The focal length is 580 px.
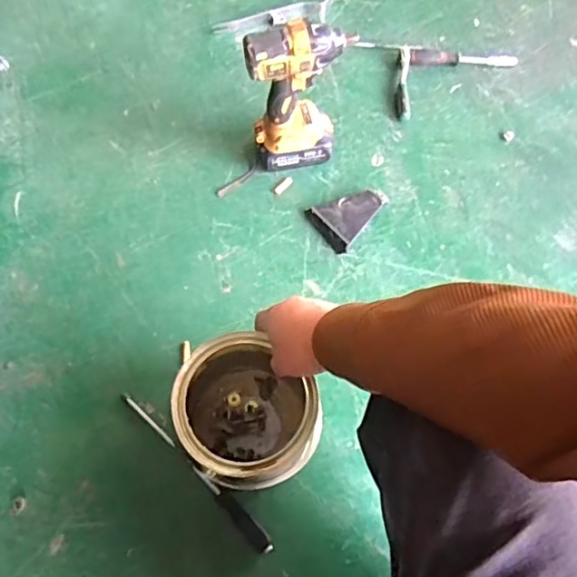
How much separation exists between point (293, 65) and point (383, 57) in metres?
0.357

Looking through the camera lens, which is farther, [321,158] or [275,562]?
[321,158]

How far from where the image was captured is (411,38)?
104.3 cm

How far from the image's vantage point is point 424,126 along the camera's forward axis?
3.194 feet

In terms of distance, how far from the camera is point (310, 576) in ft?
2.297

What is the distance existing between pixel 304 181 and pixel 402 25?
1.249ft

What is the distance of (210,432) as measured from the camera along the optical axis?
0.770m

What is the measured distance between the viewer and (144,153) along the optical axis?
94.2cm

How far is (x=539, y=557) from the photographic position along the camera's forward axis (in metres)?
0.395

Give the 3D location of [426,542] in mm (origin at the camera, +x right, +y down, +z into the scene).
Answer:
(106, 195, 442)

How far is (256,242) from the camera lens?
2.893 ft

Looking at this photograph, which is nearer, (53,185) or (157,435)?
(157,435)

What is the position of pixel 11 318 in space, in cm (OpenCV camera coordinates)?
(-40.3, 4.4, 83.6)

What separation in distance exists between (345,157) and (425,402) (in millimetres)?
598

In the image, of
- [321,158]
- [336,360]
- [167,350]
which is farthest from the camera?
[321,158]

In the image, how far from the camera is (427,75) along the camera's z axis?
3.320 ft

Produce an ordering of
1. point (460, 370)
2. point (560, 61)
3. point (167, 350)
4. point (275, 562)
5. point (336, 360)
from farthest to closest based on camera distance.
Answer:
point (560, 61)
point (167, 350)
point (275, 562)
point (336, 360)
point (460, 370)

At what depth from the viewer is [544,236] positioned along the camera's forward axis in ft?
2.931

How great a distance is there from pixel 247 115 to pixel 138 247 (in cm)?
29.0

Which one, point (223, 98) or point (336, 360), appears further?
point (223, 98)

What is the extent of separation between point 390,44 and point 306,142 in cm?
31.5

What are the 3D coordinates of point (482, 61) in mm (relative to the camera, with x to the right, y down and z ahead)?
(344, -403, 1020)

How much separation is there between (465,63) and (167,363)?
73.1 cm
